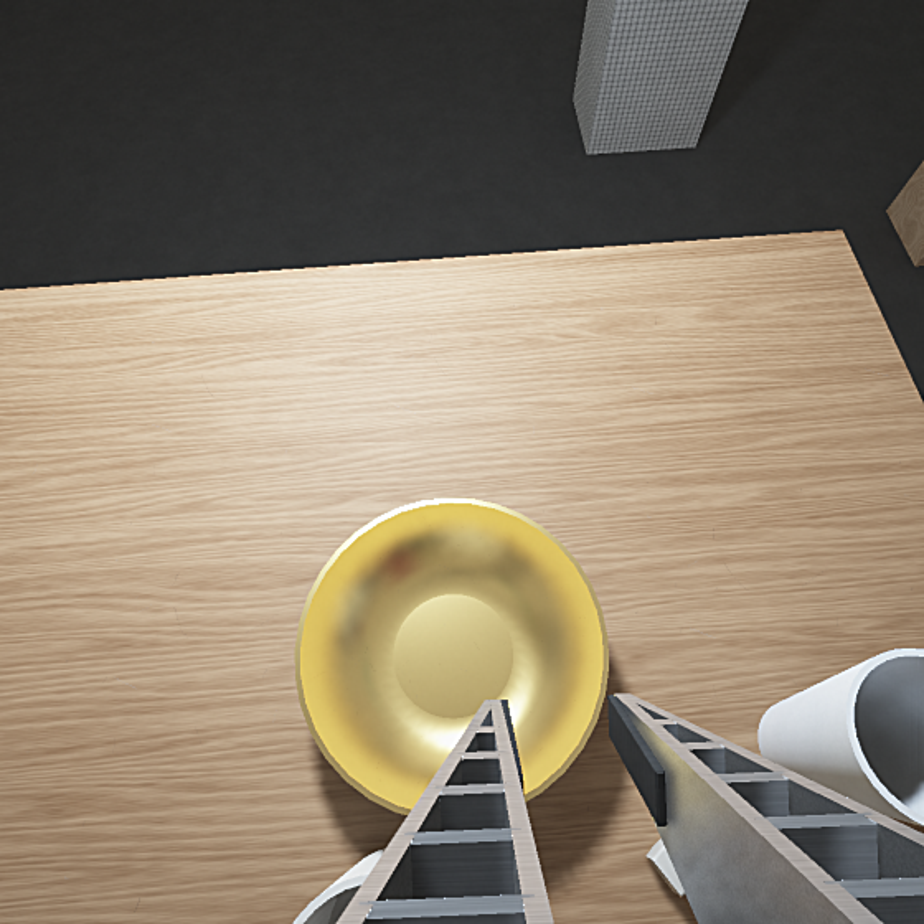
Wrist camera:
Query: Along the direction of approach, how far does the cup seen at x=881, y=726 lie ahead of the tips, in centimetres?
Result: About 19.3 cm along the axis.
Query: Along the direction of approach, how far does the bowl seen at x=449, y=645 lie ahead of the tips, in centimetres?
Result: About 24.9 cm along the axis.
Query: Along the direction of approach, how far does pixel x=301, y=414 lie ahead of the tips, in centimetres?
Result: About 32.4 cm along the axis.
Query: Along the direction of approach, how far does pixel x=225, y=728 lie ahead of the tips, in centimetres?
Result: About 23.5 cm along the axis.
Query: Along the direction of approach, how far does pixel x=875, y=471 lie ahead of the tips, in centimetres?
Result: About 29.9 cm along the axis.
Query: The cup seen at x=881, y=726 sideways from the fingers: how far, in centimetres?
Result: Estimate: 19.3 cm right.
